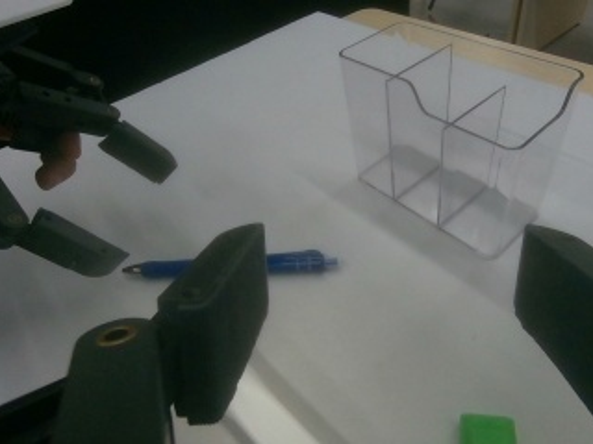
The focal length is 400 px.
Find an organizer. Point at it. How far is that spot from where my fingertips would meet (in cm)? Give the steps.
Where the fingertips would meet: at (386, 253), depth ≈ 11.2 cm
Organizer: at (490, 121), depth ≈ 24.4 cm
Forward = object depth - fingertip depth = 24.4 - 11.2 = 13.2 cm
Right of the fingertips ≈ 7.4 cm
Down from the fingertips ≈ -7.1 cm
Total distance = √(forward² + right² + down²) = √(13.2² + 7.4² + (-7.1)²) = 16.7 cm
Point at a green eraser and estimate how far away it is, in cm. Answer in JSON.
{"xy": [477, 422], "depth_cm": 17.8}
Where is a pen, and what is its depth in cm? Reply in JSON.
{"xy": [297, 263], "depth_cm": 25.6}
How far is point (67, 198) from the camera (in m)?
0.338
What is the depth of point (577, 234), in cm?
26.0
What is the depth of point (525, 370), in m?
0.205
